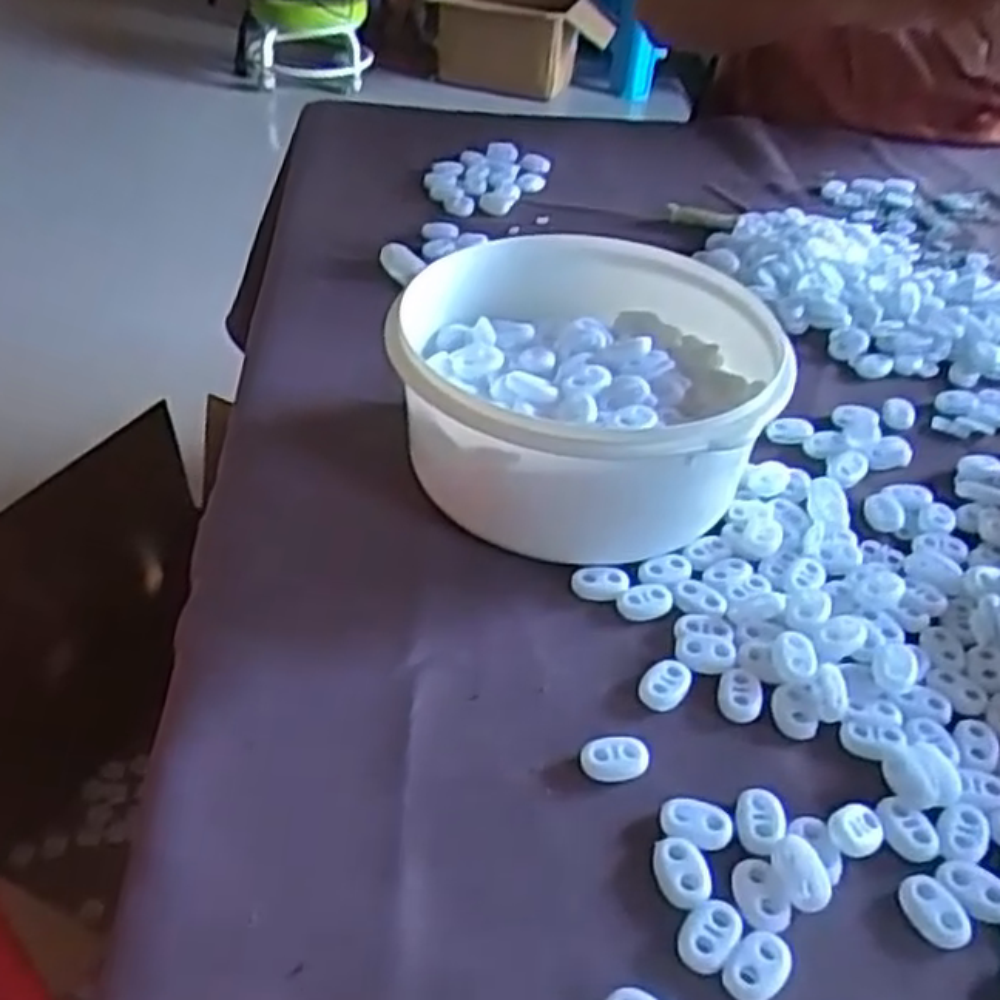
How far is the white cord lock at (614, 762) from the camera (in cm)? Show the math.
Endpoints: (578, 759), (650, 759)
Real size ≈ 2.4 cm
Size in pixels = 650 - 578 = 72 px
Focal length ≈ 1030 px
Depth = focal length * real size / size in pixels = 1030 * 2.4 / 72 = 34.3 cm
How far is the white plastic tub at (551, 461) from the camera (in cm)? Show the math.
Endpoints: (389, 363), (798, 366)
Real size ≈ 17.6 cm
Size in pixels = sqrt((798 - 389)^2 + (366 - 363)^2) = 409 px
Depth = focal length * real size / size in pixels = 1030 * 17.6 / 409 = 44.3 cm
